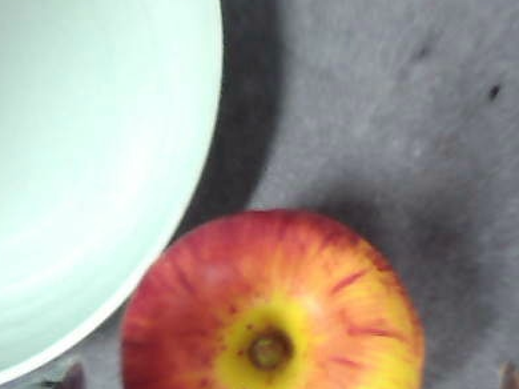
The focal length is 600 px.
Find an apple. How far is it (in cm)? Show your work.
Position in the image: (276, 341)
Edge pixels: (123, 357), (422, 357)
Size in pixels = 422 - 123 = 299 px
Physical size: about 6.4 cm
Distance from the camera = focal length * physical size / size in pixels = 600 * 6.4 / 299 = 12.8 cm
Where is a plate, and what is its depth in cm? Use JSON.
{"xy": [41, 81], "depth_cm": 20.2}
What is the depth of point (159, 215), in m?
0.18
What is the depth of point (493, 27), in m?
0.18
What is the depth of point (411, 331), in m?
0.13
